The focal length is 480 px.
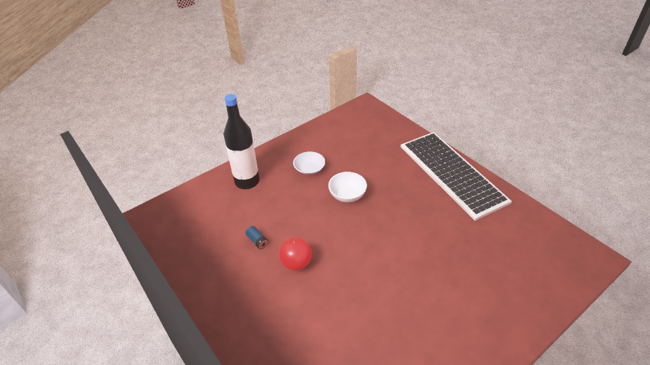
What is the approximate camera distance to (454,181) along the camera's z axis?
1389 mm

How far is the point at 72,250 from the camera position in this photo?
2.190m

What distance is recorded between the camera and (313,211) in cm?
134.3

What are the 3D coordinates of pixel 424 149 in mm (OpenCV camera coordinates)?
(313, -104, 1494)

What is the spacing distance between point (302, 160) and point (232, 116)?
0.306 m

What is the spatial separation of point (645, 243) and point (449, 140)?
104.7 centimetres

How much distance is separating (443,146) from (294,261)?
25.33 inches

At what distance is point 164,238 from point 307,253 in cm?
41.2

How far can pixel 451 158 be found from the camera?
145.9cm

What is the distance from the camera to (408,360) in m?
1.028

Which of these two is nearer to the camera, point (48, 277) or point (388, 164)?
point (388, 164)

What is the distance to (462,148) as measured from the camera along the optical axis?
261.6 centimetres

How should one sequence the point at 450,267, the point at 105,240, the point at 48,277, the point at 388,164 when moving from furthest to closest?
1. the point at 105,240
2. the point at 48,277
3. the point at 388,164
4. the point at 450,267

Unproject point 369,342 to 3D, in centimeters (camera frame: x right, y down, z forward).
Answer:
(9.9, 35.6, 106.0)

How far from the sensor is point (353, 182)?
1.402 meters

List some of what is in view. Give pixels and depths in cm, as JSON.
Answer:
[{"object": "keyboard", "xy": [456, 176], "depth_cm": 140.4}, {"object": "bottle", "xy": [240, 147], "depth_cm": 130.1}, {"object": "battery", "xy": [257, 237], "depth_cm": 124.0}, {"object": "bowl", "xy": [309, 163], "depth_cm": 148.2}]

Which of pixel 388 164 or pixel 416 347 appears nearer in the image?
pixel 416 347

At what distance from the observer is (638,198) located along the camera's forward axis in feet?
7.599
